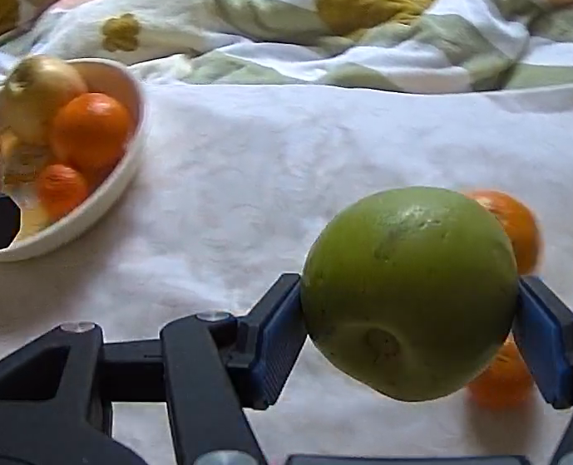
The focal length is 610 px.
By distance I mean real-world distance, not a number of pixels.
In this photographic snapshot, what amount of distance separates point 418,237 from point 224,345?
4.5 cm

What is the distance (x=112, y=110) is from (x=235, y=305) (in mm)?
165

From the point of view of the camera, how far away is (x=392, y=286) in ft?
0.404

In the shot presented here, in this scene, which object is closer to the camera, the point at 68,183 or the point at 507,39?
the point at 68,183

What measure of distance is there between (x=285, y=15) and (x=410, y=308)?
29.10 inches

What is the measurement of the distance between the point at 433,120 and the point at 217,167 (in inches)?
5.86

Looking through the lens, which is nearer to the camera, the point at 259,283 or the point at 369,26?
the point at 259,283

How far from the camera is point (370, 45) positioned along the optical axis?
694 millimetres

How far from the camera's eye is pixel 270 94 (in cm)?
46.0

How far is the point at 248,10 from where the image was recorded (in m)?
0.816

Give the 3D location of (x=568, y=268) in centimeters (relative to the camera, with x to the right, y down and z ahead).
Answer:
(15.1, 2.3, 31.1)

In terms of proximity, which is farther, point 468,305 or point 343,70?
point 343,70

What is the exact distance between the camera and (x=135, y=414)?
1.028 ft

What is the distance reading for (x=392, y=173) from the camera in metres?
0.379

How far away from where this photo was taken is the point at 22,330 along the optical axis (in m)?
0.364

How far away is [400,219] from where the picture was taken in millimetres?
128

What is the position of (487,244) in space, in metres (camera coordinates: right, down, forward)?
(0.042, 0.003, 0.126)
